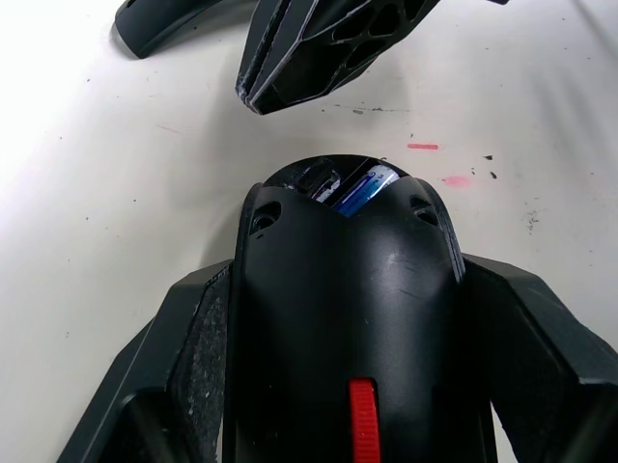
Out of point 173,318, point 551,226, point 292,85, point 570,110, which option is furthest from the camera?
point 570,110

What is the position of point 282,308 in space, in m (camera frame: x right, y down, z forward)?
(-0.007, 0.017, 0.083)

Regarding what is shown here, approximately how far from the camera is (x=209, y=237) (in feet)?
0.406

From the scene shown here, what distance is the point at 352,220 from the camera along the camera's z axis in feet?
0.308

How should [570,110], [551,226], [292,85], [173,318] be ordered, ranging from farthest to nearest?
[570,110], [551,226], [292,85], [173,318]

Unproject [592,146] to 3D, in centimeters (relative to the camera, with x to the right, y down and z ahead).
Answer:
(10.6, -3.2, 14.3)

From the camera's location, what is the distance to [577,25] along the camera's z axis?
19.1 cm

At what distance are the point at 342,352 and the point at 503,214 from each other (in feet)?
0.273

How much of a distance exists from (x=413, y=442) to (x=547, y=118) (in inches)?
5.61

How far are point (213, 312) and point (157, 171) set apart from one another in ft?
0.277

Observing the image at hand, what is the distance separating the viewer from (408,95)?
0.164 m

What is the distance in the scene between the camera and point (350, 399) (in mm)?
70

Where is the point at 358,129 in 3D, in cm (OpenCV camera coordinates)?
(1.8, -4.0, 15.2)

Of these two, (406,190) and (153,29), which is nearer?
(406,190)

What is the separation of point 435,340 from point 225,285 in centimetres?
4.8

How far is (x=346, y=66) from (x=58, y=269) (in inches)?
4.27

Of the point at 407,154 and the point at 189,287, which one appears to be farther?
the point at 407,154

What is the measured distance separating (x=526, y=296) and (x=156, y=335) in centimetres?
6.5

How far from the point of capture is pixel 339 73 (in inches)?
3.91

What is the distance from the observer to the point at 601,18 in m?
0.194

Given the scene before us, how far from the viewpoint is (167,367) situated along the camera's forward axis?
0.056m

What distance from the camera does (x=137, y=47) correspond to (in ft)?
0.614

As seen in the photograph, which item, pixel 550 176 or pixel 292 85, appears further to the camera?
pixel 550 176
